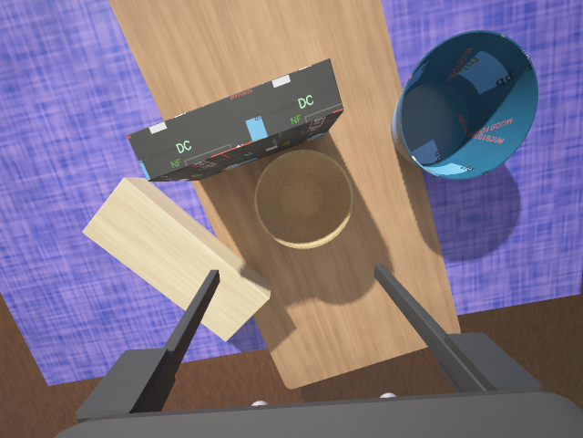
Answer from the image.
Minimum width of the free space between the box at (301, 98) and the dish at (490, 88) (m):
0.055
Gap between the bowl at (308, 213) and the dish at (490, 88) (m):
0.053
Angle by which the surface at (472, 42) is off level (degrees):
75
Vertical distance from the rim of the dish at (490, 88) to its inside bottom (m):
0.047
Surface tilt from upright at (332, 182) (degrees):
28
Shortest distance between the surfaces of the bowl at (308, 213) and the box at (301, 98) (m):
0.009
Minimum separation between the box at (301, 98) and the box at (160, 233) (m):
0.038
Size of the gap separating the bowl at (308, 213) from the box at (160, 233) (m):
0.059
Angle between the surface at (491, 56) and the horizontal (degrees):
73
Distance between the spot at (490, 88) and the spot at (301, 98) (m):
0.192
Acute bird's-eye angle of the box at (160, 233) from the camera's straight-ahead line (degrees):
45
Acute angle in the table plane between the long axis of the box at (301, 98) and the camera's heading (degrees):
73
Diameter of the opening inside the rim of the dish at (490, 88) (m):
0.112
